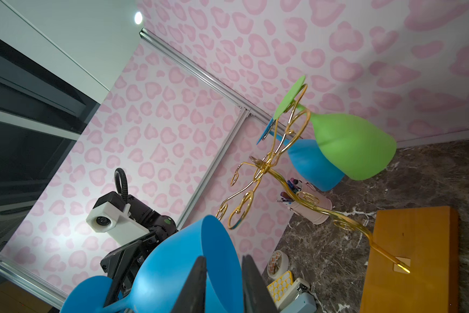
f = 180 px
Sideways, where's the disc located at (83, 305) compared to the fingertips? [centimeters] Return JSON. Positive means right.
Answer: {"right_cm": -14.8}
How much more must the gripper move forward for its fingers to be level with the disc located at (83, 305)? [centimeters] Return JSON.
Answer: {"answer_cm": 4.4}
